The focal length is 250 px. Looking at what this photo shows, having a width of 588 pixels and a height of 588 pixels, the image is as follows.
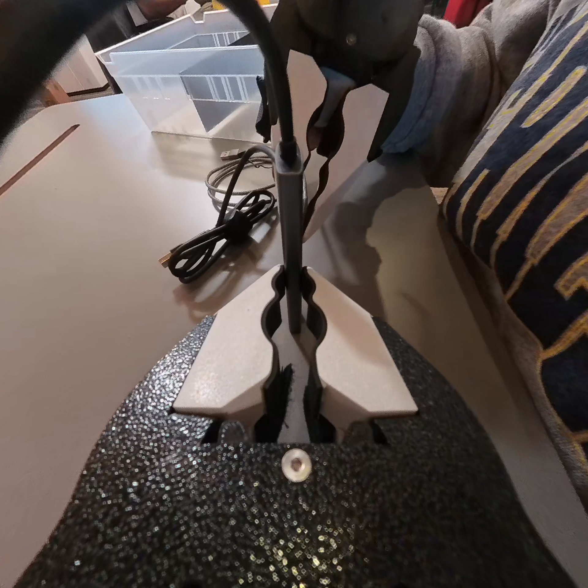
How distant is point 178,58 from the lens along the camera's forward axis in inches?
11.61

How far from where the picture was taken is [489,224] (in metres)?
0.155

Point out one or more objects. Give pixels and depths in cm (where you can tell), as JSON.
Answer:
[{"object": "grey braided coil", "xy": [229, 181]}, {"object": "clear bin", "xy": [178, 86]}, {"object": "beige table", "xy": [79, 254], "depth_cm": 26.3}, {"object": "slim grey hub", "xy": [291, 219], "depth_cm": 9.6}, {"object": "grey sleeve", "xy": [461, 79], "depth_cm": 22.6}]

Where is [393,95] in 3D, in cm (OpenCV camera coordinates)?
(6.0, -12.1, 15.0)

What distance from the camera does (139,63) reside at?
12.72 inches

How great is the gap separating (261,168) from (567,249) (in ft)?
0.967

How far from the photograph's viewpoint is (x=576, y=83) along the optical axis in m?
0.121

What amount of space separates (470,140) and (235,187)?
26.4 centimetres

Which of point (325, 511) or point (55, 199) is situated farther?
point (55, 199)

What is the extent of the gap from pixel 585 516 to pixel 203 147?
487 mm

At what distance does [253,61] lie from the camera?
0.263 m

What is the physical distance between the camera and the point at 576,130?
0.375 feet

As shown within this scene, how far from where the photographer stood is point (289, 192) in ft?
0.281

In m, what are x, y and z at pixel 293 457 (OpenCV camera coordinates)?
(0.000, 0.034, 0.052)

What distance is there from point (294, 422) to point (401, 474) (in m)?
0.108

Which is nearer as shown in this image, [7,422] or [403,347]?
[403,347]

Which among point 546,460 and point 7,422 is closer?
point 546,460

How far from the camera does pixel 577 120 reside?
11.5 centimetres
